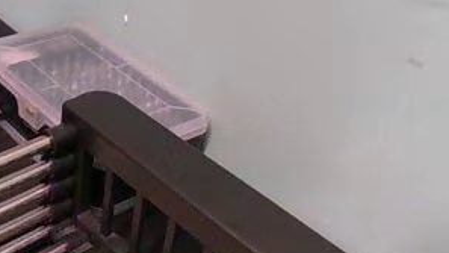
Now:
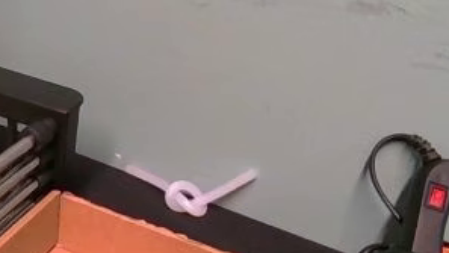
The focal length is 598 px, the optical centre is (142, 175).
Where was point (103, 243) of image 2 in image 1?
out of view
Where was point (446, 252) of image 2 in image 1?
out of view
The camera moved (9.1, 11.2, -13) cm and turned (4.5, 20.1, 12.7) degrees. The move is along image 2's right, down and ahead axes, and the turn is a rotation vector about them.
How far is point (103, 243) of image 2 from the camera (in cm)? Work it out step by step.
Same point in image 1: out of view, so can't triangulate
Depth ≈ 36.5 cm
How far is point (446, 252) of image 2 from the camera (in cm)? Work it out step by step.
Same point in image 1: out of view, so can't triangulate
Depth ≈ 33.5 cm
